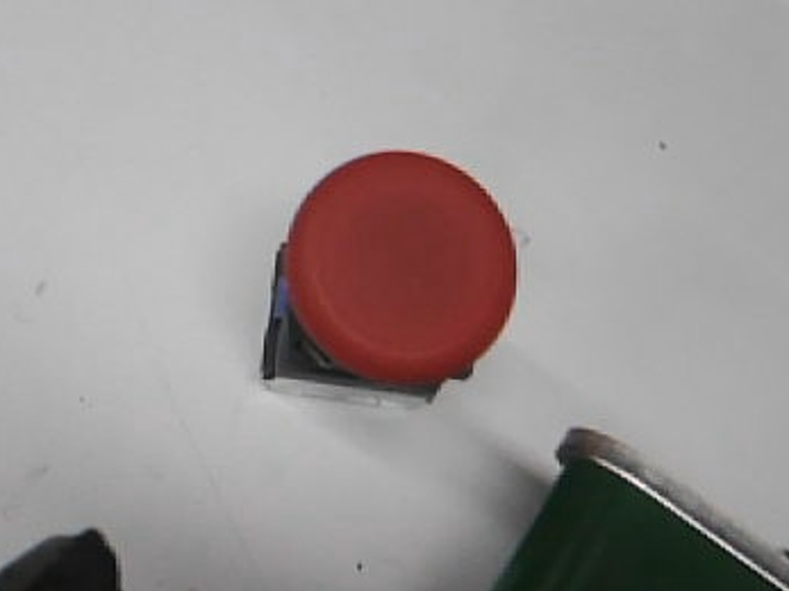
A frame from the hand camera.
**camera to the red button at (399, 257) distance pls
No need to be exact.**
Roughly 0.18 meters.

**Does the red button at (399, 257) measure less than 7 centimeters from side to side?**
Yes

